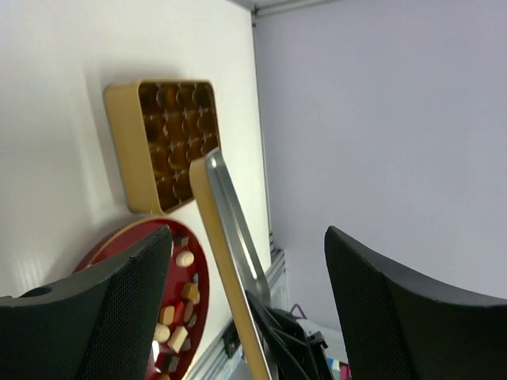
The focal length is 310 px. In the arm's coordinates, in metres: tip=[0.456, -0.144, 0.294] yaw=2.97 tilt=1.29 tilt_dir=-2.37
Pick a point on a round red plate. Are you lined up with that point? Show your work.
Round red plate: at (115, 243)
Spot straight below the gripper: left of the picture
Error right in the picture ~ 0.158 m
Error up in the picture ~ -0.045 m
Picture right, in the arm's axes = (cos(yaw), sin(yaw)) = (cos(2.97), sin(2.97)) = (-0.985, 0.171)
Picture up, in the arm's axes = (-sin(yaw), cos(yaw)) = (-0.171, -0.985)
Move = error right * picture right + error up * picture up = 0.158 * (-0.985, 0.171) + (-0.045) * (-0.171, -0.985) = (-0.148, 0.071) m
Goal = tip + move = (0.456, -0.144) + (-0.148, 0.071) = (0.308, -0.073) m
Length of the move = sqrt((-0.148)**2 + 0.071**2) = 0.164 m
Lined up (within 0.02 m)? 0.164 >= 0.02, so no
